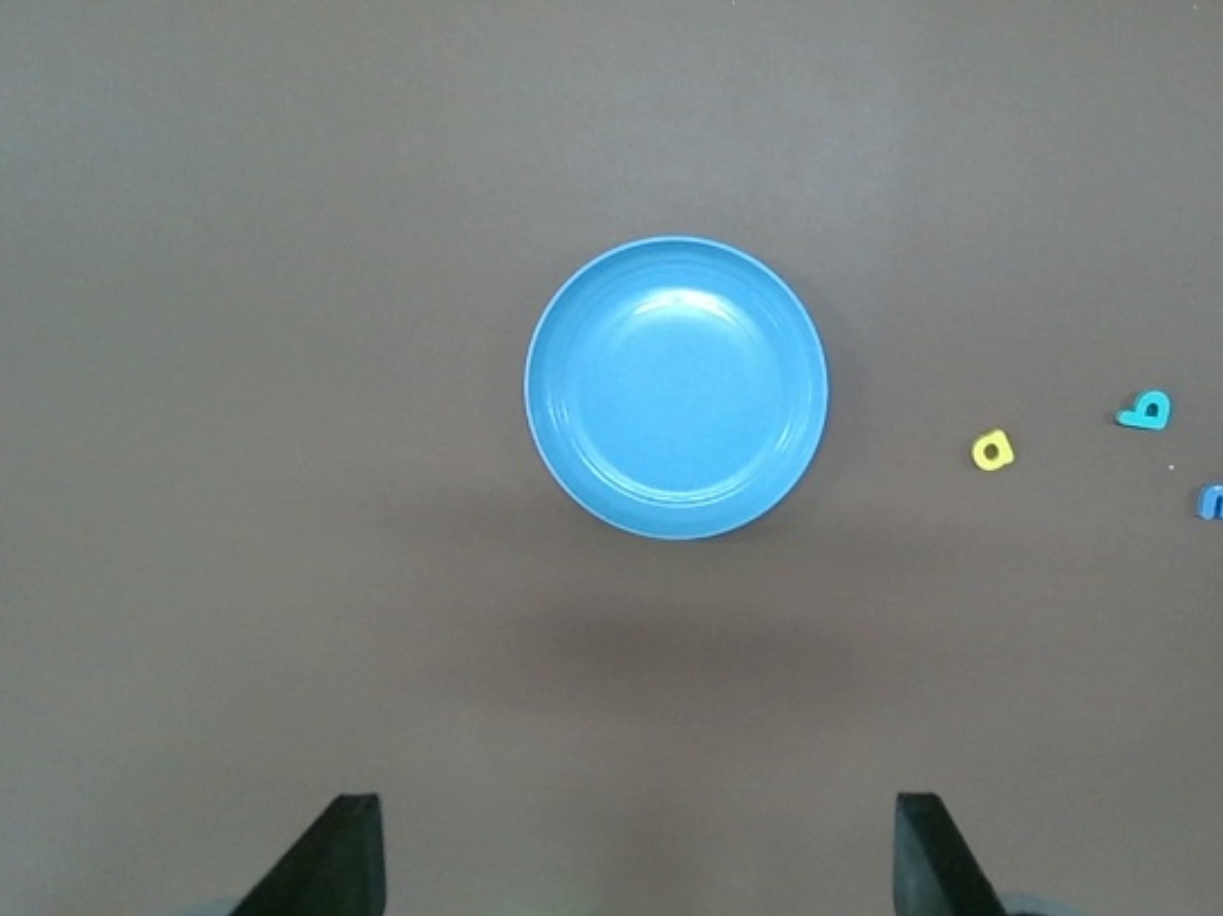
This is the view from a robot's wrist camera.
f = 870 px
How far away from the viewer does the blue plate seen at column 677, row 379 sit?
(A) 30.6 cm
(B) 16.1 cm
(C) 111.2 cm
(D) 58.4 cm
D
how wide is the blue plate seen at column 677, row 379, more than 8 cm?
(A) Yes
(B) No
A
